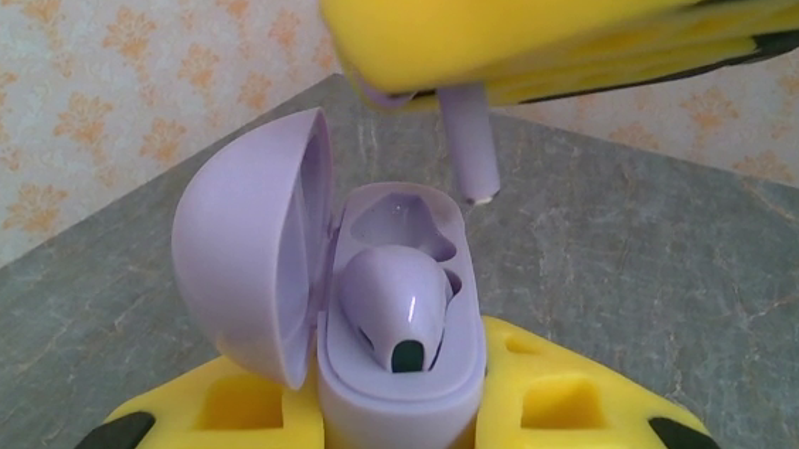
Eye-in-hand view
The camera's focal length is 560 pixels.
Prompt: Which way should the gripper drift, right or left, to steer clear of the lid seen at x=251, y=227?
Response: right

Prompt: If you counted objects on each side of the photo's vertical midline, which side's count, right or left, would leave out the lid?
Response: right

